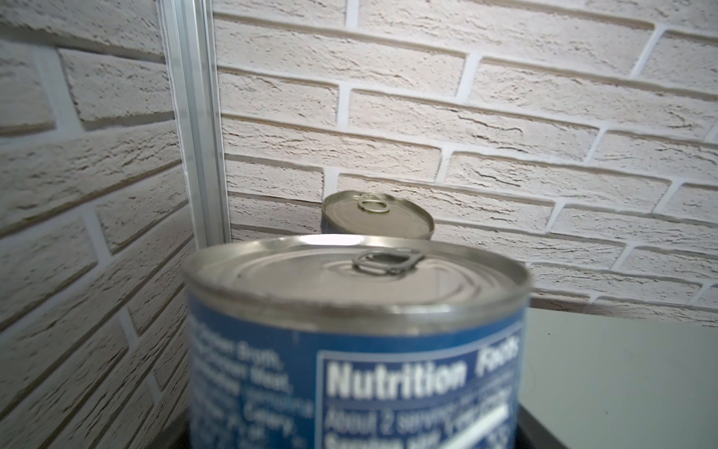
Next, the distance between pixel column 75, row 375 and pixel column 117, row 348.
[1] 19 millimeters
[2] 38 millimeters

[2]

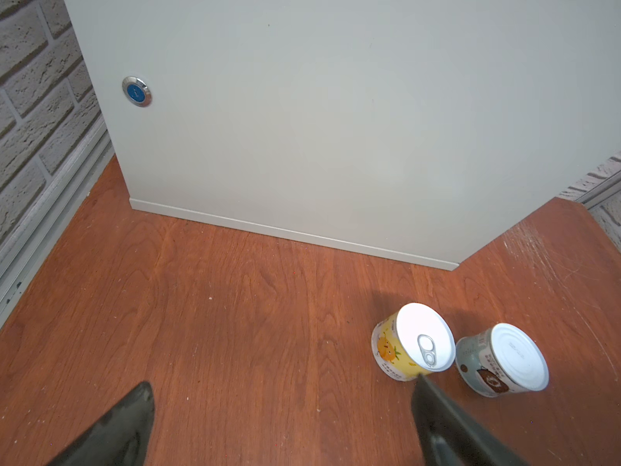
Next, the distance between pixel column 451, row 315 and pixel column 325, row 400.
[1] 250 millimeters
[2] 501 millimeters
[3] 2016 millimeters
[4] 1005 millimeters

[1]

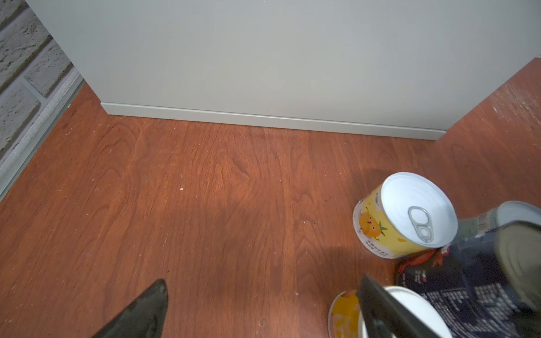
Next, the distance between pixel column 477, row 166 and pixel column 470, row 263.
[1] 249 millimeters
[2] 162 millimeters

[1]

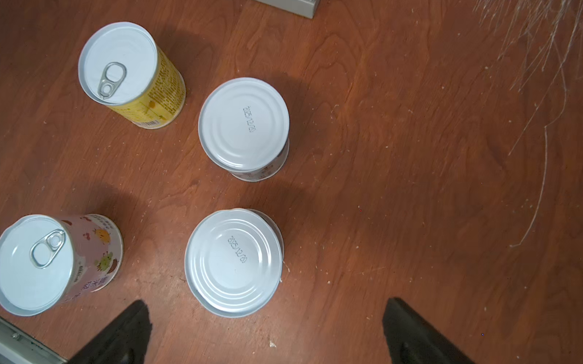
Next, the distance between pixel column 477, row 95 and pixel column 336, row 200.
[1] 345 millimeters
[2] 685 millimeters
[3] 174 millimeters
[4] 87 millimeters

[3]

